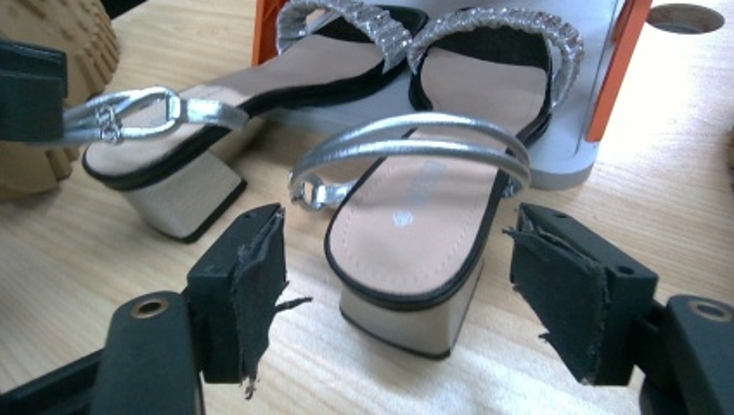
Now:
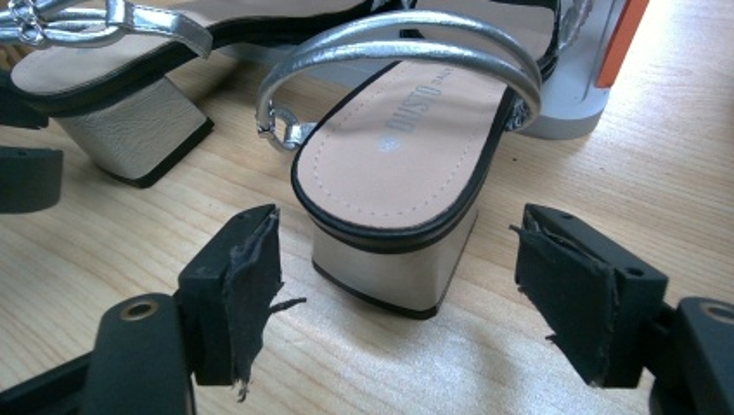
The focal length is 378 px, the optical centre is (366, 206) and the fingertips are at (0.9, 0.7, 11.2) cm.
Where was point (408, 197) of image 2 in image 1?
[421, 265]
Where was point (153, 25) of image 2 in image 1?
[202, 114]
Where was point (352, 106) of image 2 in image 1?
[372, 181]
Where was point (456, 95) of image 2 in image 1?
[459, 169]
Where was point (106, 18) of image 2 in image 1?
[166, 113]
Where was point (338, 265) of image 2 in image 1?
[364, 316]
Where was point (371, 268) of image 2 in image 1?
[393, 322]
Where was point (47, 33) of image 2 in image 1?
[122, 132]
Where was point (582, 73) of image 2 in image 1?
[574, 127]
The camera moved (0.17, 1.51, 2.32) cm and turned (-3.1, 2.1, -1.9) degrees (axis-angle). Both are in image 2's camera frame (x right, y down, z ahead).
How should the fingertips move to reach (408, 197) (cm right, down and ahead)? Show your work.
Same point in image 1: (421, 265)
Lens distortion: small
Without the rotation = (421, 265) rotated by (3.1, -2.1, 1.9) degrees = (405, 246)
Shift in y = 246 - 197 = 49 px
Pixels from centre = 246 - 206 = 40 px
Depth = (focal length * move down - pixels from centre * move ahead) / shift = (378 * 1.51 - 40 * 2.32) / 49 = (570.78 - 92.8) / 49 = 477.98 / 49 = 9.8 cm
Right of the camera = (x - centre x) * depth / focal length = (408 - 366) * 9.8 / 378 = 1.1 cm
Down from the camera = (y - centre y) * depth / focal length = (197 - 206) * 9.8 / 378 = -0.2 cm
Offset = (right, down, depth) - fingertips = (1.1, -0.2, 9.8) - (0.9, 0.7, 11.2) = (0.2, -0.9, -1.4) cm
Between the fingers? maybe
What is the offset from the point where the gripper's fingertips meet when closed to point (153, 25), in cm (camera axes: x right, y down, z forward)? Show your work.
Same point in image 1: (202, 114)
Lens distortion: small
Without the rotation = (202, 114) rotated by (3.1, -2.1, 1.9) degrees = (186, 84)
Shift in y = 84 - 25 = 59 px
Pixels from centre = 84 - 206 = -122 px
Depth = (focal length * move down - pixels from centre * move ahead) / shift = (378 * 1.51 - (-122) * 2.32) / 59 = (570.78 - (-283.04)) / 59 = 853.82 / 59 = 14.5 cm
Right of the camera ~ -8.3 cm
Down from the camera ~ -7.1 cm
Offset = (right, down, depth) - fingertips = (-8.3, -7.1, 14.5) - (0.9, 0.7, 11.2) = (-9.2, -7.8, 3.3) cm
Between the fingers? no
